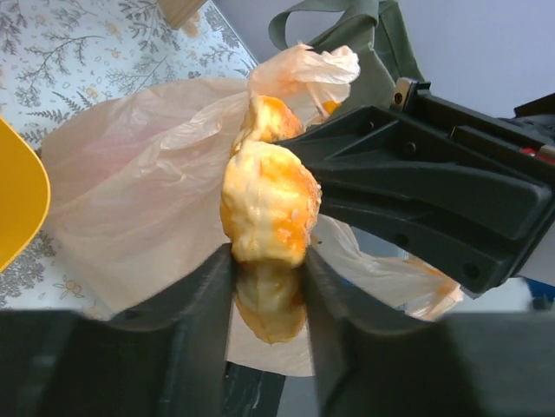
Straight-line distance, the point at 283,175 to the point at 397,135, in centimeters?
8cm

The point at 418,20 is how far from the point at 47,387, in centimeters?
76cm

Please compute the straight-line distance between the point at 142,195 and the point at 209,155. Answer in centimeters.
7cm

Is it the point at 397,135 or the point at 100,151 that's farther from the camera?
The point at 100,151

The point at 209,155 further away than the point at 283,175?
Yes

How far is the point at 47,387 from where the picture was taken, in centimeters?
3cm

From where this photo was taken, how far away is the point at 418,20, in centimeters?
63cm

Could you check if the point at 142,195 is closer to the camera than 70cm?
Yes

